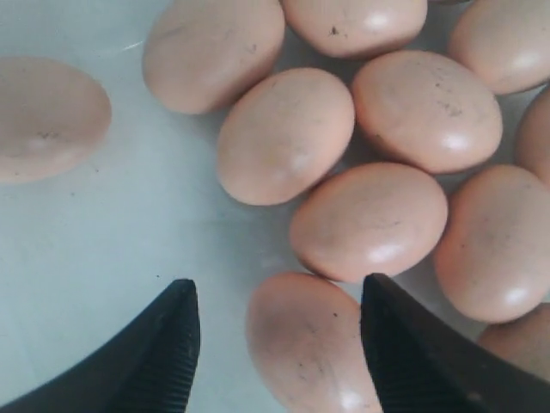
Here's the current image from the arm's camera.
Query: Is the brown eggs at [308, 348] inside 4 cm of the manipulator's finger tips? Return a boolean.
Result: True
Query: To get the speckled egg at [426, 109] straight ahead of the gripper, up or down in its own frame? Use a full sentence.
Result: To aim directly at the speckled egg at [426, 109], the end effector must shift, in its own frame, up.
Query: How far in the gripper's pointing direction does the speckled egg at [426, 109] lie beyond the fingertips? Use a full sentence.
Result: The forward offset of the speckled egg at [426, 109] from the gripper's fingertips along the approach axis is 44 mm.
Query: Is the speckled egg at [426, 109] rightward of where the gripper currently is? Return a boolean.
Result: True
